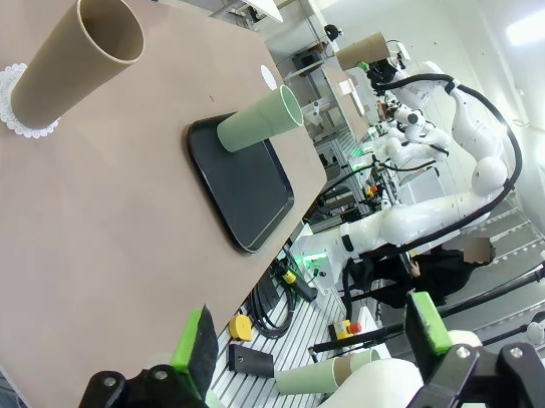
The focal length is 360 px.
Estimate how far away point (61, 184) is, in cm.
34.5
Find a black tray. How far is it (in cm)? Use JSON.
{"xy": [247, 184], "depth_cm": 74.2}
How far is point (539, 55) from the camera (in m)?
2.87
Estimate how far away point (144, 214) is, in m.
0.45
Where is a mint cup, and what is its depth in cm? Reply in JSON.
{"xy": [276, 114], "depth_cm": 64.6}
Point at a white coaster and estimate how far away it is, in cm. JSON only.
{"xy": [9, 76], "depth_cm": 30.8}
